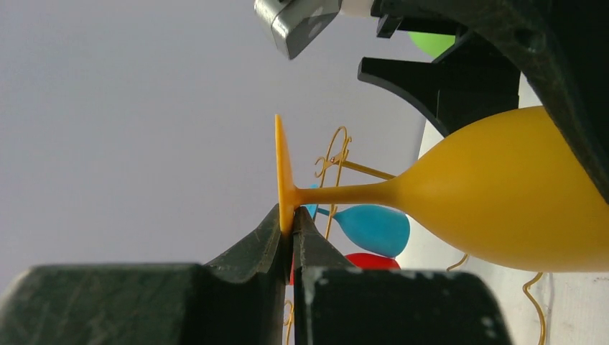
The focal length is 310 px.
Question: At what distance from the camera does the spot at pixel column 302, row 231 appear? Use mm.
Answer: 106 mm.

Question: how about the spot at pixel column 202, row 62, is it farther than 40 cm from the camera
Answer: Yes.

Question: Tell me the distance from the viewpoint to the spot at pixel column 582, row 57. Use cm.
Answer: 9.4 cm.

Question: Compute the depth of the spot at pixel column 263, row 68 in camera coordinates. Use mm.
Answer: 746 mm.

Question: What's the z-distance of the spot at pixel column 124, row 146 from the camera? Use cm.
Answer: 65.0 cm.

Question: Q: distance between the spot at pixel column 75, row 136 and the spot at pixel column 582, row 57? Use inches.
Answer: 30.1 in.

